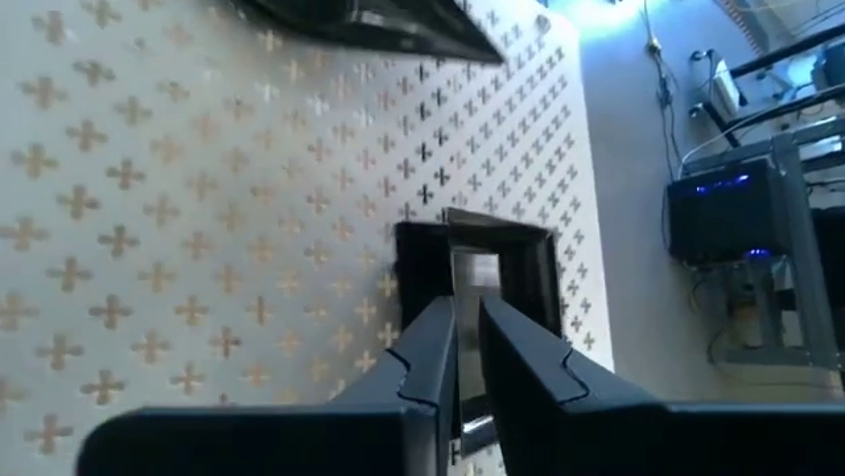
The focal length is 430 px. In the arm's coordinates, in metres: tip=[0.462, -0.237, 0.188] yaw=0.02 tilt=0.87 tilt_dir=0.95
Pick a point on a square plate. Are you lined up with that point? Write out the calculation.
Square plate: pixel (477, 265)
Spot straight below the gripper: (404, 323)
Error right in the image ≈ 0.018 m
Error up in the image ≈ 0.019 m
Image right, in the arm's axes = (cos(yaw), sin(yaw)) = (cos(0.02), sin(0.02)) = (1.000, 0.020)
Image up, in the arm's axes = (-sin(yaw), cos(yaw)) = (-0.020, 1.000)
Move = error right × image right + error up × image up = 0.018 × (1.000, 0.020) + 0.019 × (-0.020, 1.000) = (0.018, 0.019) m
Target = tip + move = (0.462, -0.237) + (0.018, 0.019) = (0.480, -0.218) m
Distance to move = √(0.018² + 0.019²) = 0.026 m
Lined up (within 0.02 m)? 0.026 ≥ 0.02, so no
